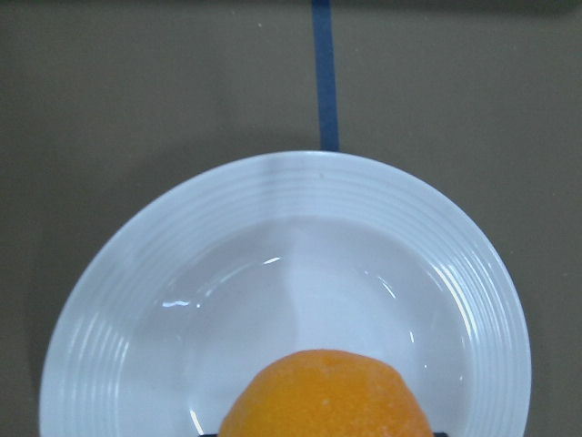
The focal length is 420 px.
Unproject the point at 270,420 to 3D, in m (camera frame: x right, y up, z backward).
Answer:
(-0.006, -0.060, -0.127)

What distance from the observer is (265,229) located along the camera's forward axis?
190mm

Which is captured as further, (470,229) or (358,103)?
(358,103)

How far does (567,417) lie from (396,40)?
0.786 feet

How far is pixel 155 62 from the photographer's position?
20.2 cm

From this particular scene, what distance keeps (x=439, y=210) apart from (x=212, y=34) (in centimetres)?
13.8

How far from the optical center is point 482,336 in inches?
8.00

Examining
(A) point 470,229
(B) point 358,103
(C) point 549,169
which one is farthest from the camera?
(C) point 549,169

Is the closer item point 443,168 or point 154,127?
point 154,127

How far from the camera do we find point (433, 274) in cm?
20.2

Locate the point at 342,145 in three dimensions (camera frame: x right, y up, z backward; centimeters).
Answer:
(2.7, 3.9, -21.9)

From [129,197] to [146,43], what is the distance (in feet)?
0.242

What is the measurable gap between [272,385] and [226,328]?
67mm

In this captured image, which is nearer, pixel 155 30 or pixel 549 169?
pixel 155 30

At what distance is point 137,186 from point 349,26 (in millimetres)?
133

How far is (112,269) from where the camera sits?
172mm

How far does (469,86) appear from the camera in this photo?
22.9cm

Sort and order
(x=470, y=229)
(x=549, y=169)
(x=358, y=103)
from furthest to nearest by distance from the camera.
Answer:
(x=549, y=169)
(x=358, y=103)
(x=470, y=229)

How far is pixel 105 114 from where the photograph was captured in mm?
199

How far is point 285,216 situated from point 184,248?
0.152 feet

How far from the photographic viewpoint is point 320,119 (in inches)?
8.51

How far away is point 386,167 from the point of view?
0.186 metres

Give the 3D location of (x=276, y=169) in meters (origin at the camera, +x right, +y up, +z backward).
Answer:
(-0.006, 0.022, -0.179)
